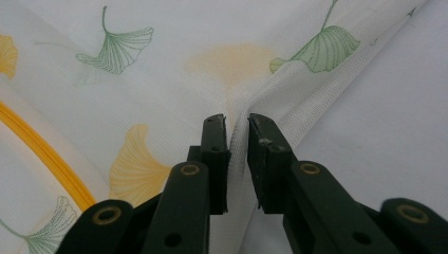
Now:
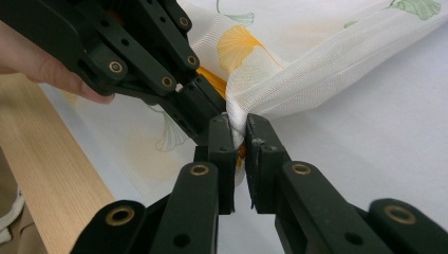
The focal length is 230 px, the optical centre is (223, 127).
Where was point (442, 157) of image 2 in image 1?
out of view
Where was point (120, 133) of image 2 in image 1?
out of view
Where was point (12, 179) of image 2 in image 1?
out of view
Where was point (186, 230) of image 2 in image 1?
on the gripper
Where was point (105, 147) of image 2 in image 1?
out of view
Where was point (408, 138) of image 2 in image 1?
hidden
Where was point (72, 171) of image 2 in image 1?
out of view
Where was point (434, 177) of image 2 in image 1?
out of view
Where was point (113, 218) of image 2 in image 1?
on the gripper
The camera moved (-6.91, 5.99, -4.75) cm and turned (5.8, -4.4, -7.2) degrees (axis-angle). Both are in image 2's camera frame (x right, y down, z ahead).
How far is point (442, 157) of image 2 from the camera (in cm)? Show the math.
Match in image 1: out of view, so can't triangulate
Depth ≈ 13.6 cm
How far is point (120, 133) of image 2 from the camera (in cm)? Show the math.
Match in image 1: out of view, so can't triangulate
Depth ≈ 19.3 cm
